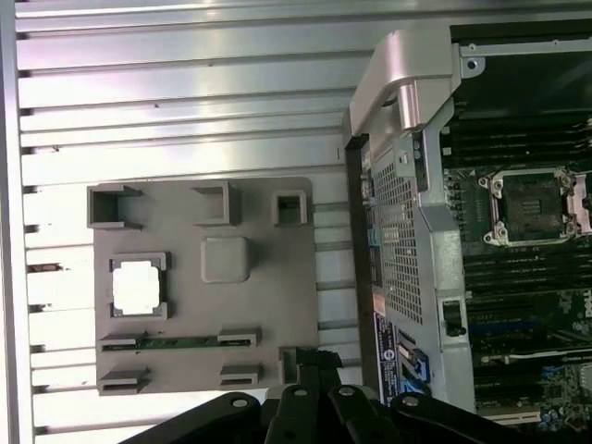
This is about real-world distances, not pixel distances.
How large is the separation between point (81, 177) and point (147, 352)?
188 mm

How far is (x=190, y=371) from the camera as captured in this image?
359mm

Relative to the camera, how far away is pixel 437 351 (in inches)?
8.24

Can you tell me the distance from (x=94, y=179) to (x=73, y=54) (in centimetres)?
13.3

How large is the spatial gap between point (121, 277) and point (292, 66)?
271mm

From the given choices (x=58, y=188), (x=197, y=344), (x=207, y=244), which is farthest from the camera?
(x=58, y=188)

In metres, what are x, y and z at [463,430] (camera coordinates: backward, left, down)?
(-0.096, -0.045, 0.054)

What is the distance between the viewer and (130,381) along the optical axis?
0.333m

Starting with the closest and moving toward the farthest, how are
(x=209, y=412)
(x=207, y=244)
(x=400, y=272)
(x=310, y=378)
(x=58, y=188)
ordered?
(x=209, y=412)
(x=310, y=378)
(x=207, y=244)
(x=400, y=272)
(x=58, y=188)

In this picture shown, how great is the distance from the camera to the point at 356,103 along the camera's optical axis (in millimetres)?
297

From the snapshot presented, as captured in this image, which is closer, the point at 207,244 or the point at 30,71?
the point at 207,244

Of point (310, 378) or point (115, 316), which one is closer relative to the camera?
point (310, 378)

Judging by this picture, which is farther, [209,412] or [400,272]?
[400,272]

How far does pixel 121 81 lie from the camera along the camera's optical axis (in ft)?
1.223

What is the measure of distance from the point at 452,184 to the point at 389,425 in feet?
1.018

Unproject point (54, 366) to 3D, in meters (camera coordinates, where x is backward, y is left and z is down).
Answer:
(-0.361, 0.239, 0.139)

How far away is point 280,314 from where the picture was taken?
0.363 meters

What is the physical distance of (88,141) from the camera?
0.370 m

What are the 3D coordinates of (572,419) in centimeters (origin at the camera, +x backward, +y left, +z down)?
(-35.7, -27.3, 18.9)

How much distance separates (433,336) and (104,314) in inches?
11.94

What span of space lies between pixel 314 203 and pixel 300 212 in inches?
1.57

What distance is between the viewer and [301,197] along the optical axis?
33.1cm

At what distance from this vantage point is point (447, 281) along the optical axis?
0.672 ft
